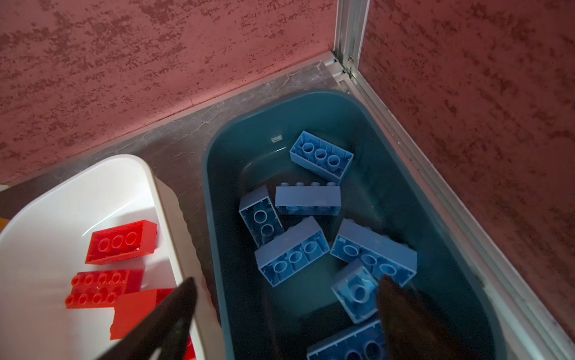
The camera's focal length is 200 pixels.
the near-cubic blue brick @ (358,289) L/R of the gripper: right
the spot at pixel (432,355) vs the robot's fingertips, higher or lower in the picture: lower
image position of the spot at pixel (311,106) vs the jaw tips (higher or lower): higher
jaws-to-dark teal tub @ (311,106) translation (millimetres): right 32, up 51 and forward 163
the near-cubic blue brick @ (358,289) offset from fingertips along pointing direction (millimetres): 47
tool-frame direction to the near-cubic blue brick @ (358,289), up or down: down
